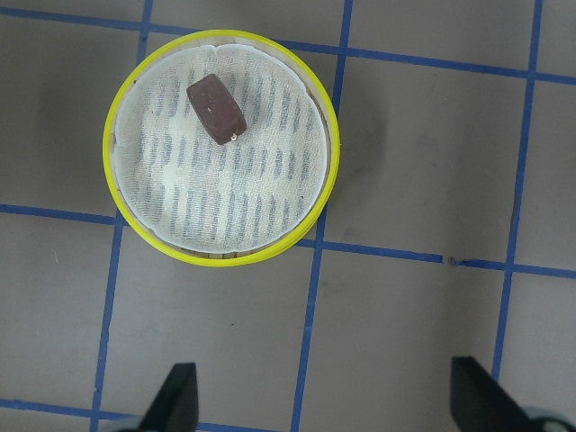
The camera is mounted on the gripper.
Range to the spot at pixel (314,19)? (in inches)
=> 19.9 inches
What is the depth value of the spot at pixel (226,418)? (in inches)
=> 20.0 inches
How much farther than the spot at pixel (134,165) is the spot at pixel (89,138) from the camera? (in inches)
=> 3.6 inches
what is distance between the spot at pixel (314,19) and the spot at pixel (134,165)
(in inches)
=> 11.0 inches
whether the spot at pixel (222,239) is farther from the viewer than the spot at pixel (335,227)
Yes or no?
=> no
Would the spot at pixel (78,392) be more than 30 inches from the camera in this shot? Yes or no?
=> no
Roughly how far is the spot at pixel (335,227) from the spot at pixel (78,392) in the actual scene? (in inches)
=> 14.7 inches
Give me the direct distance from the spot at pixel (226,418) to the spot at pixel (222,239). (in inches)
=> 9.6 inches
